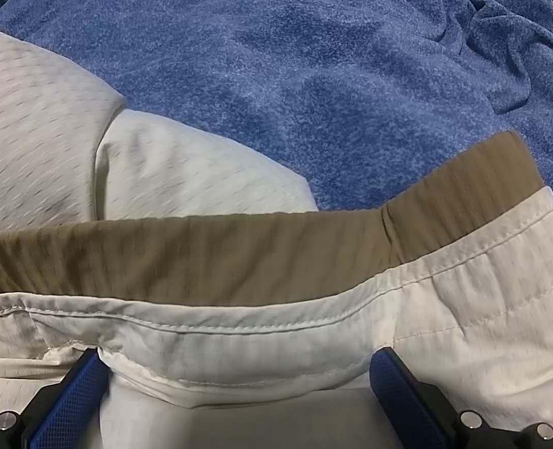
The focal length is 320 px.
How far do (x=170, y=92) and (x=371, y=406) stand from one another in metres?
0.205

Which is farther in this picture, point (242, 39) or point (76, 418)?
point (242, 39)

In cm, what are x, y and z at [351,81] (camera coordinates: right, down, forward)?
(4.7, -8.8, 17.5)

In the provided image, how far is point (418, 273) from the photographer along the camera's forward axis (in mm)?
94

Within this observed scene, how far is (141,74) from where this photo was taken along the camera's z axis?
20.2 cm

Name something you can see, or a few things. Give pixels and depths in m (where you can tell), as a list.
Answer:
- jacket hem [240, 338]: 0.082 m
- tan band [215, 251]

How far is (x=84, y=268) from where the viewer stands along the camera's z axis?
0.074 metres

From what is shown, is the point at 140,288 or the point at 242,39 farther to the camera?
the point at 242,39

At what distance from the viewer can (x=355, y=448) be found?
73 millimetres

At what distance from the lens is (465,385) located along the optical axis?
71mm

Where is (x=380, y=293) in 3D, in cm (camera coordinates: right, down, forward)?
(3.4, 2.1, 9.7)

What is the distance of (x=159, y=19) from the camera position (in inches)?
9.72

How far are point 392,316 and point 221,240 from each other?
0.200 ft

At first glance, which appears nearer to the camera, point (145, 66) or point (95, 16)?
point (145, 66)

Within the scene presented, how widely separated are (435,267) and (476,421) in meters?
0.049

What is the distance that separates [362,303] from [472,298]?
3.6cm

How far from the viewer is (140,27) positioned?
0.791 ft

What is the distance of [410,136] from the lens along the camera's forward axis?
14.6 centimetres
